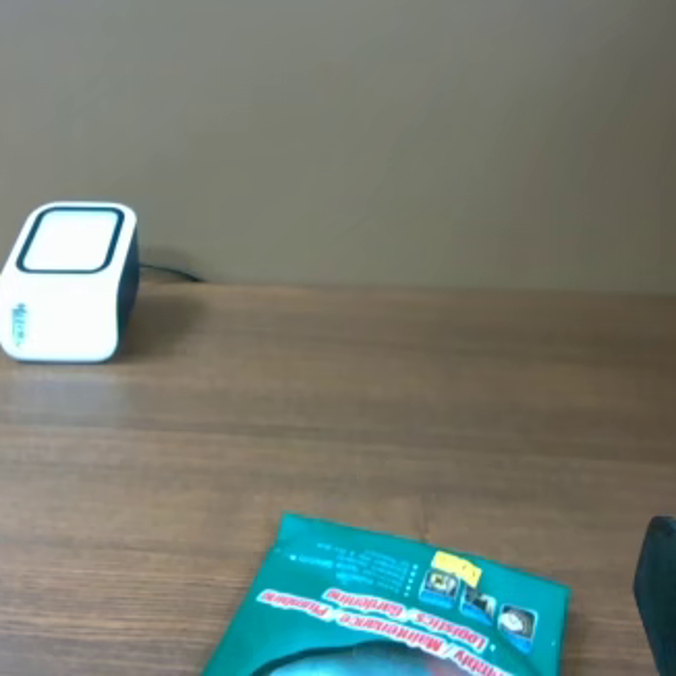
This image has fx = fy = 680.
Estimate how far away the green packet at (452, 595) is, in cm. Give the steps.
Physical size ~ 14.1 cm
Edge pixels: (247, 595), (569, 595)
Apparent size = 569 - 247 = 322 px
Distance = focal length * physical size / apparent size = 680 * 14.1 / 322 = 29.8 cm
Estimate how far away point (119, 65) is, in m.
0.570
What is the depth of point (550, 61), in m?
0.565
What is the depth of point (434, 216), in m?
0.622
